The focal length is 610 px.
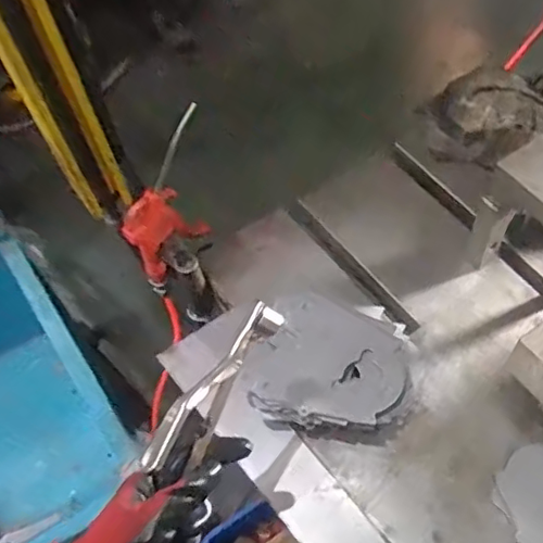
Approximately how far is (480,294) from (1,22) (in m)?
0.516

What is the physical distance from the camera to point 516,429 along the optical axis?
1.881 feet

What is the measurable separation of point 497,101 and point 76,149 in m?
0.502

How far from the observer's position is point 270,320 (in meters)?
0.494

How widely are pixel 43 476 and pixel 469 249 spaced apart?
1200 millimetres

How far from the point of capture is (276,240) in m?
0.784

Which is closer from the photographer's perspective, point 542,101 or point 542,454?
point 542,454

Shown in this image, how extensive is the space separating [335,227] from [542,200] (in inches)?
10.95

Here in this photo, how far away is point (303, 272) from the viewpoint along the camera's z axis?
0.774m

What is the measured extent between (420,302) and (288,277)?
170 mm

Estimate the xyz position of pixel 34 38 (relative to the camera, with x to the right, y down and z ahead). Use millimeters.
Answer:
(-193, -188, 601)

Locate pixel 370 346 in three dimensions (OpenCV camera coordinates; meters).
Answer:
(0.101, 0.076, 0.599)

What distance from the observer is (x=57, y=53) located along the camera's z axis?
0.608 metres

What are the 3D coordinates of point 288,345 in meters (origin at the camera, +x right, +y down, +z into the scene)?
(0.019, 0.078, 0.623)

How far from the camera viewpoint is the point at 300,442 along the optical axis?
589 mm

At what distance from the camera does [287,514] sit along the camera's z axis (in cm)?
55.1

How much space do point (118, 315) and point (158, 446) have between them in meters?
1.562

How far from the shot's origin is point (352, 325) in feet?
2.014

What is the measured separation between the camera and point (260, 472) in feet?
1.894
